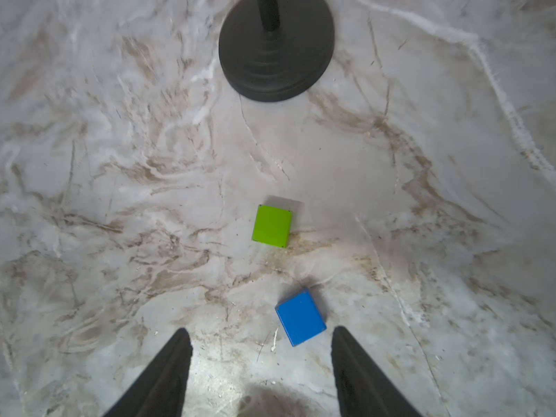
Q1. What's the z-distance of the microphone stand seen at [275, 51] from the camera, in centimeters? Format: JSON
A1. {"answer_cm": 21.7}

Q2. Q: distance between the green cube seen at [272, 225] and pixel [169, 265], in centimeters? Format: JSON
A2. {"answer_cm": 10.9}

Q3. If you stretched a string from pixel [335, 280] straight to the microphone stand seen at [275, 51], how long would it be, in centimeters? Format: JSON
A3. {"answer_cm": 20.1}

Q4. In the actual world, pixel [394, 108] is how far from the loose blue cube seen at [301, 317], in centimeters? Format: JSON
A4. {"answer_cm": 18.4}

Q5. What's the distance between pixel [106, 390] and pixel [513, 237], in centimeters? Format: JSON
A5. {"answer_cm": 36.3}

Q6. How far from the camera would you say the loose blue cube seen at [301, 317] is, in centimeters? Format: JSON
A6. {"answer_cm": 18.3}

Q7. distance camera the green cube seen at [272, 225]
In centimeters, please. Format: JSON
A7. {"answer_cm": 19.6}

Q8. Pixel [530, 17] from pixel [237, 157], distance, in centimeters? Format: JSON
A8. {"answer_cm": 27.0}

